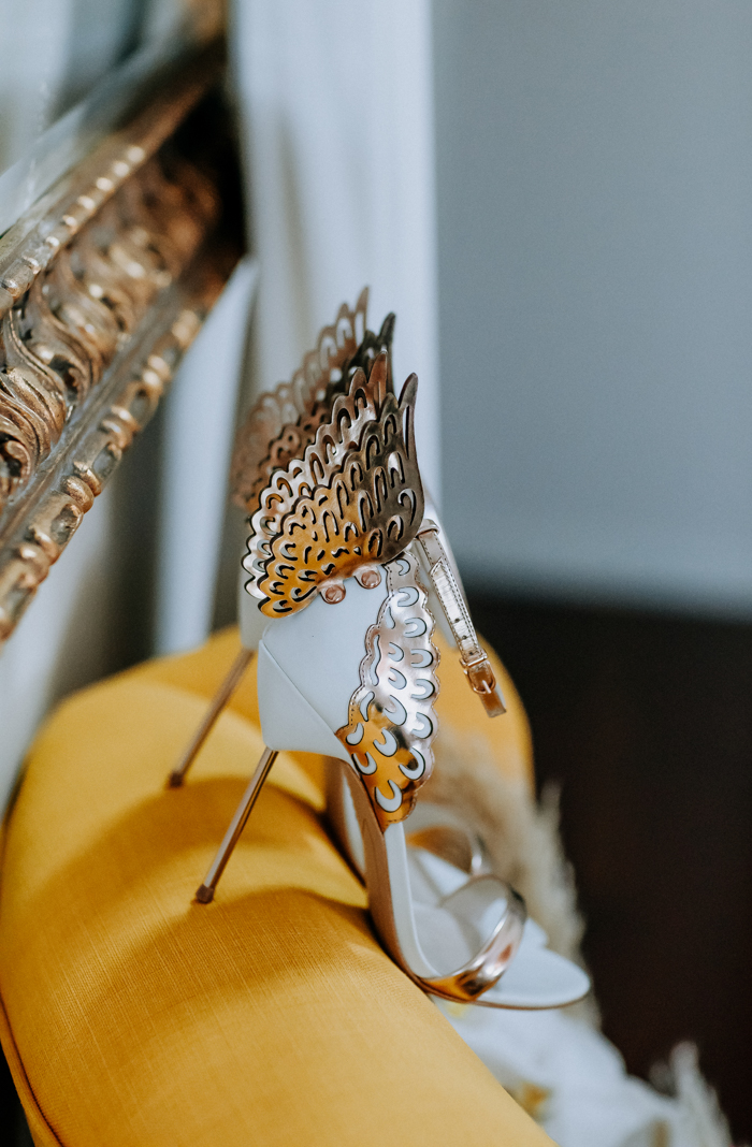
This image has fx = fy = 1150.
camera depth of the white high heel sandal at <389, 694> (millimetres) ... 462
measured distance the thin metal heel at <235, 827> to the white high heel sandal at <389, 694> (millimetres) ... 96
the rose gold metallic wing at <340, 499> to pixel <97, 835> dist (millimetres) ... 216
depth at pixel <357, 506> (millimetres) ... 465
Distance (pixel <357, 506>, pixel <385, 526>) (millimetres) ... 14
